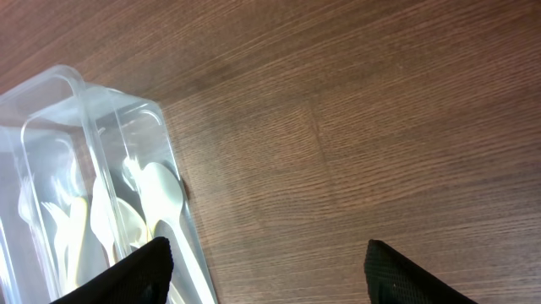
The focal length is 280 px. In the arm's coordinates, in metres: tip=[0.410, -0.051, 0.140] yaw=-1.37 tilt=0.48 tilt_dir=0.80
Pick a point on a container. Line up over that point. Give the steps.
Container: pixel (55, 122)
Where the gripper would land: (317, 185)
Error right in the image ≈ -0.259 m
Error up in the image ≈ 0.056 m
Image right, in the arm's axes = (cos(yaw), sin(yaw)) = (cos(-1.37), sin(-1.37)) = (0.199, -0.980)
Image up, in the arm's axes = (-sin(yaw), cos(yaw)) = (0.980, 0.199)
Move = error right × image right + error up × image up = -0.259 × (0.199, -0.980) + 0.056 × (0.980, 0.199) = (0.003, 0.265) m
New position = tip + move = (0.410, -0.051) + (0.003, 0.265) = (0.413, 0.214) m
Length of the move = √(0.003² + 0.265²) = 0.265 m
Lined up already (within 0.02 m)? 0.265 ≥ 0.02, so no
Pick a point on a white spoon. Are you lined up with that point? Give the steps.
White spoon: pixel (162, 194)
Where the gripper would land: (317, 185)
Error right in the image ≈ -0.155 m
Error up in the image ≈ -0.018 m
Image right, in the arm's axes = (cos(yaw), sin(yaw)) = (cos(-1.37), sin(-1.37)) = (0.199, -0.980)
Image up, in the arm's axes = (-sin(yaw), cos(yaw)) = (0.980, 0.199)
Move = error right × image right + error up × image up = -0.155 × (0.199, -0.980) + (-0.018) × (0.980, 0.199) = (-0.048, 0.148) m
New position = tip + move = (0.410, -0.051) + (-0.048, 0.148) = (0.362, 0.097) m
Length of the move = √((-0.048)² + 0.148²) = 0.156 m
Lined up (within 0.02 m)? 0.156 ≥ 0.02, so no
